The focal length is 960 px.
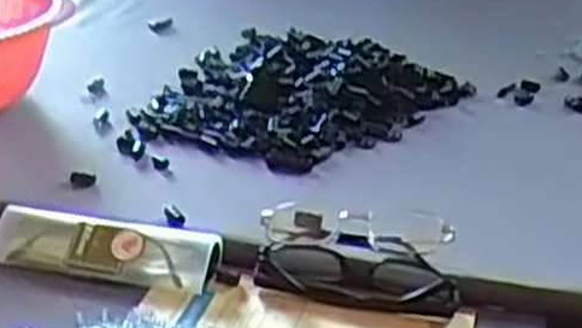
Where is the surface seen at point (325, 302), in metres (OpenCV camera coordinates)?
(0.023, 0.090, 0.621)

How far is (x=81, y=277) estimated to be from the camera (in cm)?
64.3

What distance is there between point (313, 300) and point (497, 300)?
0.394 feet

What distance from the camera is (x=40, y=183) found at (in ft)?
2.49

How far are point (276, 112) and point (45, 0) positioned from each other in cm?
25.6

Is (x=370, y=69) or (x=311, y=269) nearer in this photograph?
(x=311, y=269)

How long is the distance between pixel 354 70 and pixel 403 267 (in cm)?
30.0

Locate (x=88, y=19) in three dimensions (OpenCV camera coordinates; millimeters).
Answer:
(-240, -170, 1151)

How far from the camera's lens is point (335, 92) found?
855mm

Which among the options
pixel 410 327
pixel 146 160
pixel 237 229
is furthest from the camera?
pixel 146 160

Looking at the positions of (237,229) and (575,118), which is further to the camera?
(575,118)

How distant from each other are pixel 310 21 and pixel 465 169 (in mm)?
611

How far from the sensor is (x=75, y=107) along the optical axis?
884mm

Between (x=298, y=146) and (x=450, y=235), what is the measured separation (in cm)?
18.7

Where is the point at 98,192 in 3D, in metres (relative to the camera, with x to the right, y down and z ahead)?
(-0.145, 0.021, 0.726)

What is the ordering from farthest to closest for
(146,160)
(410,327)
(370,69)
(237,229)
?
(370,69), (146,160), (237,229), (410,327)

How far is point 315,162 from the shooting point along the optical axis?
78.0 centimetres

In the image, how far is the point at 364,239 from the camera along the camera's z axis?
26.09 inches

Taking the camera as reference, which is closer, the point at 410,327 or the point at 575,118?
the point at 410,327

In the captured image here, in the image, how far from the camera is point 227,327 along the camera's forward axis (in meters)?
0.60

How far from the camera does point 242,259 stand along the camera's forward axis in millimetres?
656

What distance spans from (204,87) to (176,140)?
0.10m

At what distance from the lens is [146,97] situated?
2.925ft
